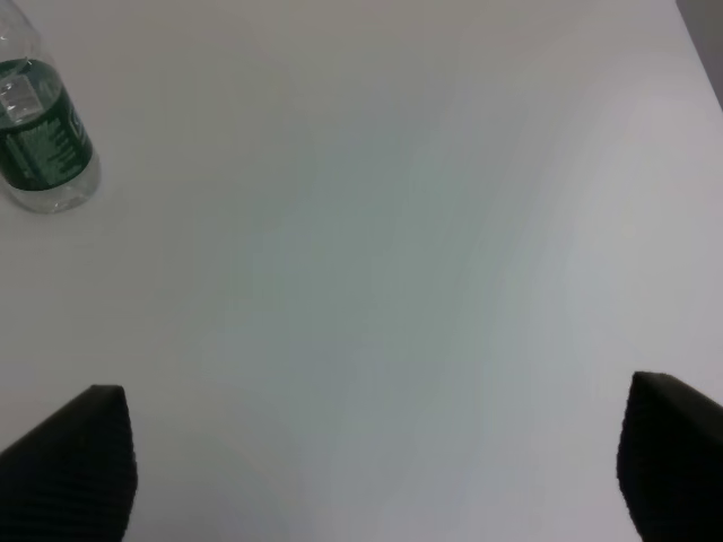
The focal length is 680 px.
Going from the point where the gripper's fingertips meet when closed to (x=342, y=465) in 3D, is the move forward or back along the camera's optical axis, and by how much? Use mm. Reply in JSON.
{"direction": "forward", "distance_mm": 210}

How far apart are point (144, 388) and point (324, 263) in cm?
12.0

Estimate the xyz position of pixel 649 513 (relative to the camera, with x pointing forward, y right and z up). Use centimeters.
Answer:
(11.2, 4.7, -3.9)

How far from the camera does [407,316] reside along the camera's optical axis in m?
0.379

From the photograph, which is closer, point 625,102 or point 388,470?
point 388,470

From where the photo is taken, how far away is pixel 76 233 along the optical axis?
0.394 m

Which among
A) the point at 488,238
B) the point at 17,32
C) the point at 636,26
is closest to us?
the point at 17,32

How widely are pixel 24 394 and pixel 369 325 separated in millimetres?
178

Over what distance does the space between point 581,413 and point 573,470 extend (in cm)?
3.1

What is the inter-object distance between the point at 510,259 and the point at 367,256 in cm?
8.5

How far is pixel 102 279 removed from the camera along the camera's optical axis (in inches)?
14.89

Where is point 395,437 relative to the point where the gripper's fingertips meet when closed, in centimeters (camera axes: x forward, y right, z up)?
(21.9, 1.4, -5.0)

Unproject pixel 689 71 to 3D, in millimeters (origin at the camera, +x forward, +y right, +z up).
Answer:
(512, 246, 152)

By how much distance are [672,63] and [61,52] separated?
44.5 centimetres

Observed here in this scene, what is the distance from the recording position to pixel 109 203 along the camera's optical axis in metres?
0.407

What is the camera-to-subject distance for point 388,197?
1.398 ft

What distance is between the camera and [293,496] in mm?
321

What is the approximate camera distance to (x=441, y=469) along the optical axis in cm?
33.1

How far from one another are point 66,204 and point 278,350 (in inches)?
5.86

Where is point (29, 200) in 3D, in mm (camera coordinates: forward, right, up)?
(379, -181, 41)

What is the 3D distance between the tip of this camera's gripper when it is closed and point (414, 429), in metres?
0.228

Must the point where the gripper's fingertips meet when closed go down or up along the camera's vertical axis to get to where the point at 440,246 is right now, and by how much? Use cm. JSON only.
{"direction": "up", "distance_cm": 4.8}

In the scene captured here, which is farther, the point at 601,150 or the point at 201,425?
the point at 601,150

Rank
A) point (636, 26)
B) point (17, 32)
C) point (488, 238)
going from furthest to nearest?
point (636, 26), point (488, 238), point (17, 32)

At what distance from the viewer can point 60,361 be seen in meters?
0.351

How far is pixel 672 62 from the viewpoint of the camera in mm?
517
